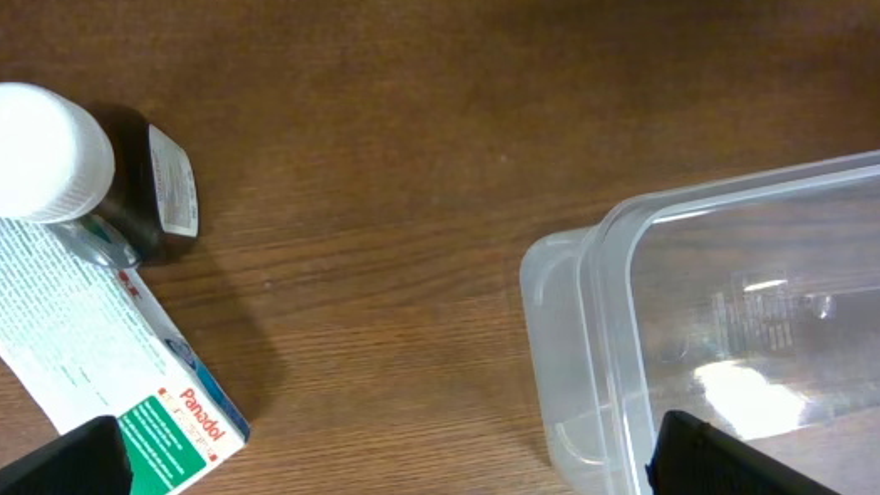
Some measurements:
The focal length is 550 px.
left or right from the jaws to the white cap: left
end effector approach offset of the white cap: 0.044m
